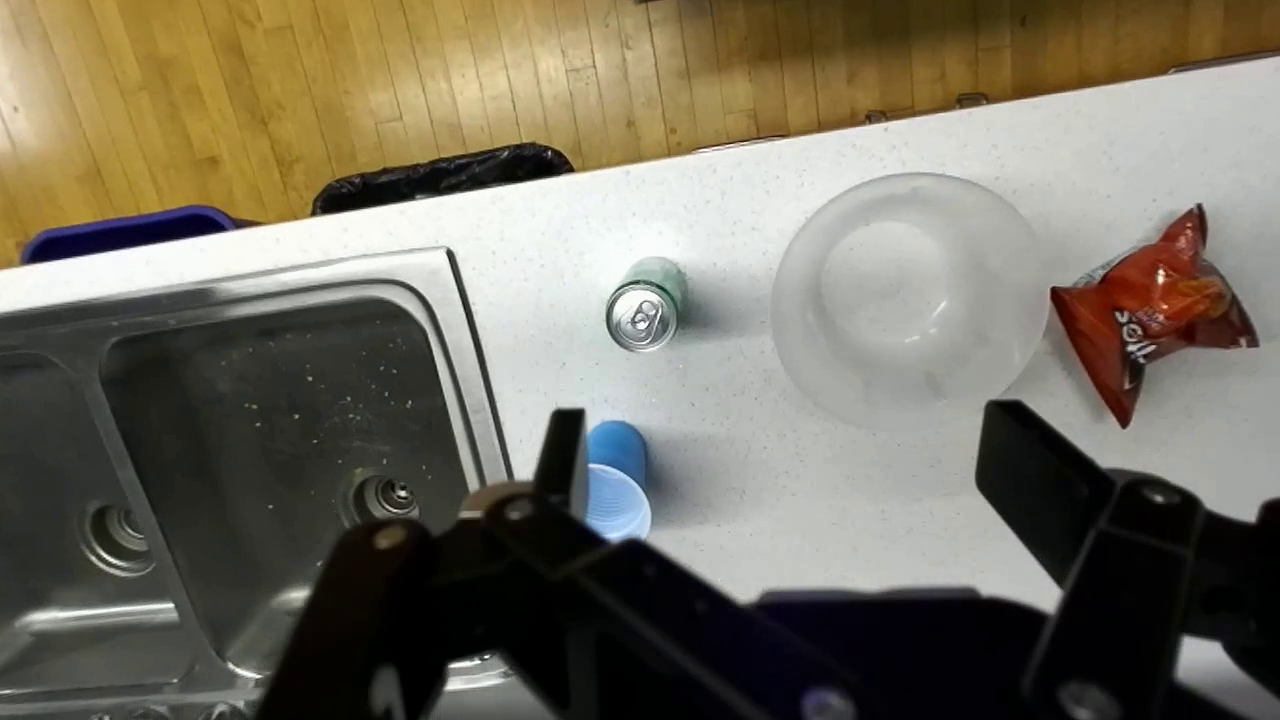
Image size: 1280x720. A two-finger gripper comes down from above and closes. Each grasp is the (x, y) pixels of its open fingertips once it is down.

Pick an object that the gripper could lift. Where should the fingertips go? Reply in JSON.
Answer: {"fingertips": [[843, 435], [898, 347]]}

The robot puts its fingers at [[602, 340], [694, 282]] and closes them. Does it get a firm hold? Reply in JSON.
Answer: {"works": true}

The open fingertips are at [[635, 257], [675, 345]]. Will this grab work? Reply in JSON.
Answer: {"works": true}

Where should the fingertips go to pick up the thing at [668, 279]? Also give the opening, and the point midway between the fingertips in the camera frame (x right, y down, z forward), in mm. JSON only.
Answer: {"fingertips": [[601, 288], [690, 325]], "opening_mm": 76, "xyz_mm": [-1, -35, 573]}

